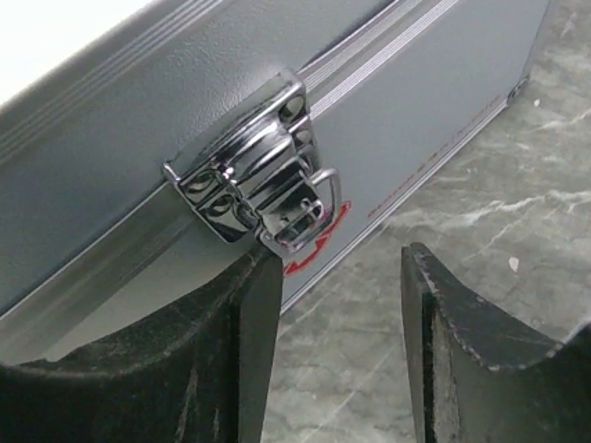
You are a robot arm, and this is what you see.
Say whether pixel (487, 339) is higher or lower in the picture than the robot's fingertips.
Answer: Lower
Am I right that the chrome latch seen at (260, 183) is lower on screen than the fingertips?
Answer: No
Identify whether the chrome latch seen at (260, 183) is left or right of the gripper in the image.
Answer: Left
